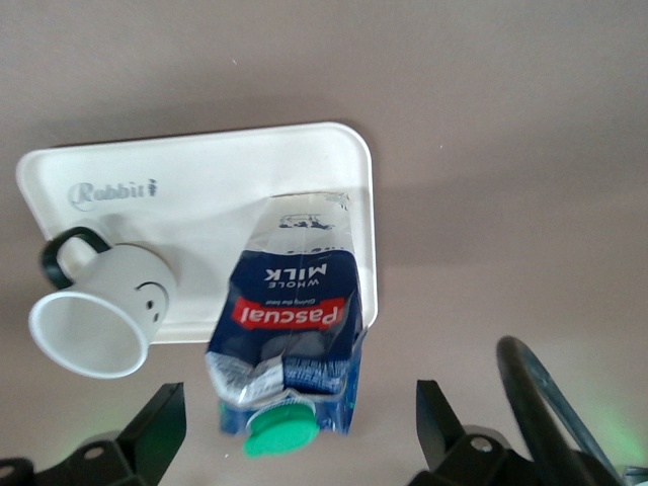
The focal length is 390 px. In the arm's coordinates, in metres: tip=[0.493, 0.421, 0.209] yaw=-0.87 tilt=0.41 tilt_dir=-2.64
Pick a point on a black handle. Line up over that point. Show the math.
Black handle: pixel (51, 263)
Going straight down, the gripper lands at: (301, 379)
Gap right in the image ≈ -0.219 m
Gap up in the image ≈ -0.032 m (measured in the arm's xy plane; from this camera angle, the point appears above the landing spot)
Image right, in the arm's axes = (cos(yaw), sin(yaw)) = (cos(-0.87), sin(-0.87)) = (0.645, -0.764)
Image up, in the arm's axes = (-sin(yaw), cos(yaw)) = (0.764, 0.645)
Move = gap right × image right + gap up × image up = -0.219 × (0.645, -0.764) + (-0.032) × (0.764, 0.645) = (-0.166, 0.147) m
Goal = tip + move = (0.493, 0.421) + (-0.166, 0.147) = (0.327, 0.568) m
Length of the move = √((-0.166)² + 0.147²) = 0.222 m
Lined up before moving (within 0.02 m)? 0.222 ≥ 0.02, so no
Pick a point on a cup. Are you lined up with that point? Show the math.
Cup: pixel (95, 326)
Going straight down, the gripper lands at: (301, 379)
Gap right in the image ≈ -0.211 m
Gap up in the image ≈ -0.106 m (measured in the arm's xy plane; from this camera angle, the point appears above the landing spot)
Image right, in the arm's axes = (cos(yaw), sin(yaw)) = (cos(-0.87), sin(-0.87)) = (0.645, -0.764)
Image up, in the arm's axes = (-sin(yaw), cos(yaw)) = (0.764, 0.645)
Move = gap right × image right + gap up × image up = -0.211 × (0.645, -0.764) + (-0.106) × (0.764, 0.645) = (-0.217, 0.093) m
Goal = tip + move = (0.493, 0.421) + (-0.217, 0.093) = (0.276, 0.514) m
Length of the move = √((-0.217)² + 0.093²) = 0.236 m
Lined up (within 0.02 m)? 0.236 ≥ 0.02, so no
